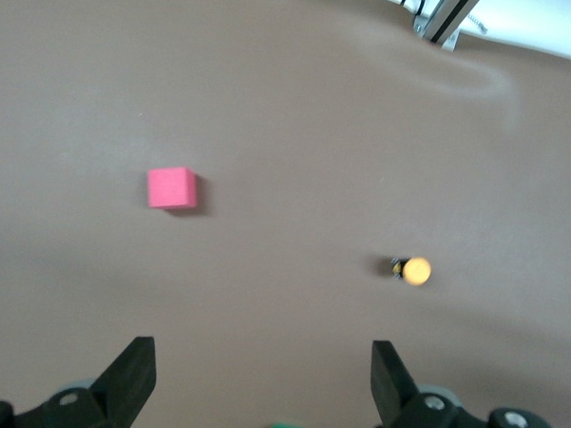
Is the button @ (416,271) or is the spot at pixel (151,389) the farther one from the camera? button @ (416,271)
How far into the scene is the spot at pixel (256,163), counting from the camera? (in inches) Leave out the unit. 24.9
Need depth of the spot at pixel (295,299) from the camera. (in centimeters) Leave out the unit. 61.9
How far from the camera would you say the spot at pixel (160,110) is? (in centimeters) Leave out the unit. 63.9
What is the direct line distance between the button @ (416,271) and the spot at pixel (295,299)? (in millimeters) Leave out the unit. 205
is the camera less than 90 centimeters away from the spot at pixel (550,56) yes
